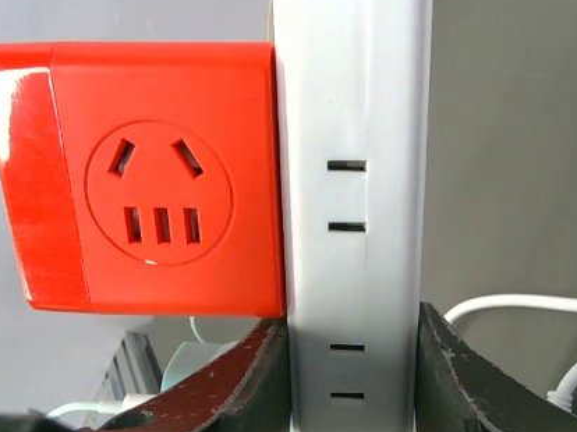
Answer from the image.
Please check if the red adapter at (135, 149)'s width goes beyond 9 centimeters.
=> No.
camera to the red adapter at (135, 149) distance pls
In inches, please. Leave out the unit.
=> 4.4
